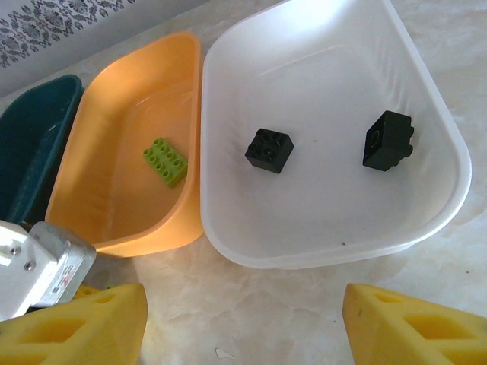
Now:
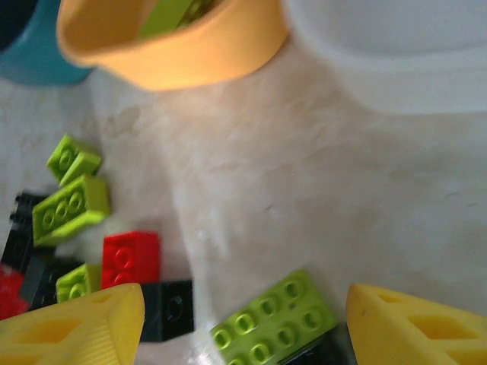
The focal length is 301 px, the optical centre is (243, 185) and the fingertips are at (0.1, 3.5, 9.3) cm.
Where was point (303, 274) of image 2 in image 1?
out of view
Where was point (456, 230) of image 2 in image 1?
[341, 349]
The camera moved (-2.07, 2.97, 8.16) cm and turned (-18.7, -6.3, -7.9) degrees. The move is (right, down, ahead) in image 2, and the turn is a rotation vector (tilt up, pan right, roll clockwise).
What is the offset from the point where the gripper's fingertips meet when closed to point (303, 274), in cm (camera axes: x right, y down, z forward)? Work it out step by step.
Match in image 1: out of view, so can't triangulate
Estimated depth ≈ 15.4 cm
Right of the camera = (x - centre x) · depth / focal length = (303 - 243) · 15.4 / 301 = 3.1 cm
Down from the camera = (y - centre y) · depth / focal length = (274 - 185) · 15.4 / 301 = 4.6 cm
Offset = (right, down, depth) - fingertips = (3.1, 4.6, 15.4) - (0.1, 3.5, 9.3) = (3.0, 1.1, 6.1) cm
If I closed now, would that point be between the fingertips? no
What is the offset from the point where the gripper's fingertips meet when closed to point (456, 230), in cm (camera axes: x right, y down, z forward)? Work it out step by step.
Match in image 1: (341, 349)
Lens distortion: small
Corrected for the turn = (341, 349) rotated by (18.7, 6.3, 7.9) degrees = (350, 254)
Shift in x = 350 - 456 = -106 px
Pixels from centre = 350 - 243 = 107 px
Depth = (focal length · move right - pixels from centre · move ahead) / shift = (301 · (-2.07) - 107 · 8.16) / (-106) = (-623.07 - 873.12) / (-106) = -1496.19 / (-106) = 14.1 cm
Right of the camera ≈ 10.1 cm
Down from the camera ≈ 2.2 cm
Offset = (right, down, depth) - fingertips = (10.1, 2.2, 14.1) - (0.1, 3.5, 9.3) = (10.0, -1.3, 4.8) cm
If I closed now, would that point be between the fingertips? no
